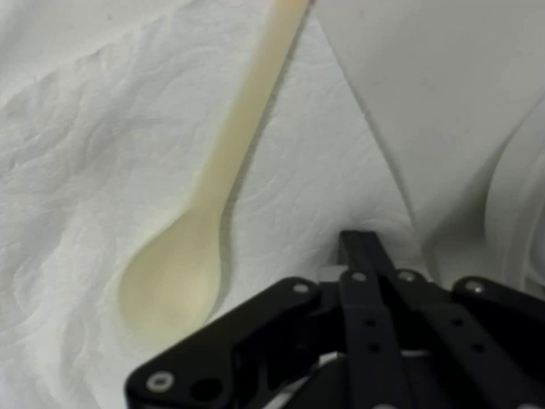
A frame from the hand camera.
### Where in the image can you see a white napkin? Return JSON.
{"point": [311, 147]}

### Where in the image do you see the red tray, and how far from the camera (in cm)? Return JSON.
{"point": null, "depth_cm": null}

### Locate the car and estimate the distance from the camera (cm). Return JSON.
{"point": null, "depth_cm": null}

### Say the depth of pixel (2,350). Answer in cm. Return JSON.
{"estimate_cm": 16.0}

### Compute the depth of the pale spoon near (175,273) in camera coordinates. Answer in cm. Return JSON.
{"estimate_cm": 16.1}

